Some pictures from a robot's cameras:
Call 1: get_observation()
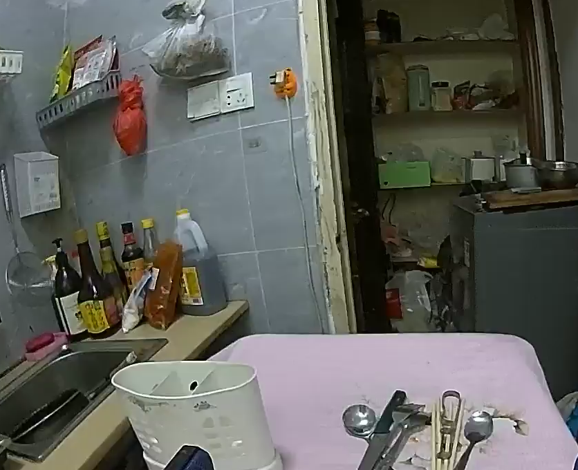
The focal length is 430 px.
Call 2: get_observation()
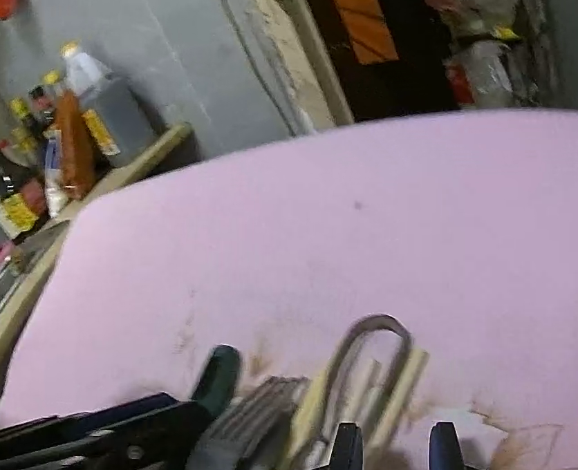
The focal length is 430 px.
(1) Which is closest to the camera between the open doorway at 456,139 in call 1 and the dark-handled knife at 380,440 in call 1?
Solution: the dark-handled knife
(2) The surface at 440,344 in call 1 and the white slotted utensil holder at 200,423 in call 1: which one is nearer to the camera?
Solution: the white slotted utensil holder at 200,423 in call 1
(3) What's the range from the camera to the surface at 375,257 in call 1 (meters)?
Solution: 1.78 m
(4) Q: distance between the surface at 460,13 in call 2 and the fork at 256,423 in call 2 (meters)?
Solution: 1.79 m
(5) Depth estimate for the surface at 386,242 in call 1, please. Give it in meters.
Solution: 1.99 m
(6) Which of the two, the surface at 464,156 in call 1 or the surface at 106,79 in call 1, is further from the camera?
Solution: the surface at 464,156 in call 1
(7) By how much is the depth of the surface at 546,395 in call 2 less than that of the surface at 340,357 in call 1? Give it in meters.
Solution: 0.55 m
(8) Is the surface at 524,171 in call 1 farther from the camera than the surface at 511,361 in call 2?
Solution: yes
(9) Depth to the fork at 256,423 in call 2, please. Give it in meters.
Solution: 0.16 m
